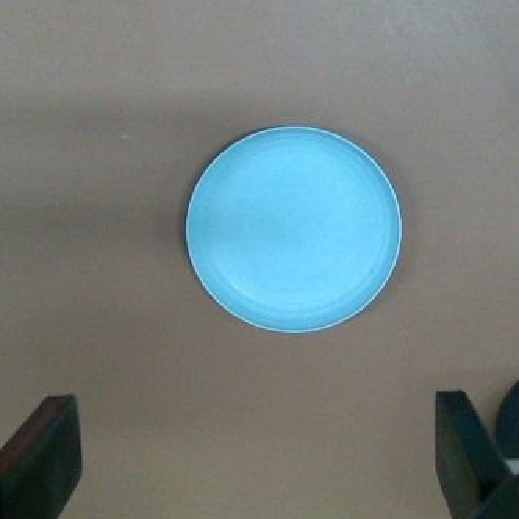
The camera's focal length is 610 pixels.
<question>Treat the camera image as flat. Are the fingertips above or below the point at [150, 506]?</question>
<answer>above</answer>
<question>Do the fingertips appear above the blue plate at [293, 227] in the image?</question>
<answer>no</answer>
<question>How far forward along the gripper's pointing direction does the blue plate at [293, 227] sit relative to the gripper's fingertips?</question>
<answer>414 mm</answer>
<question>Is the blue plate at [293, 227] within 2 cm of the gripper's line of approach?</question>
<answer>no</answer>
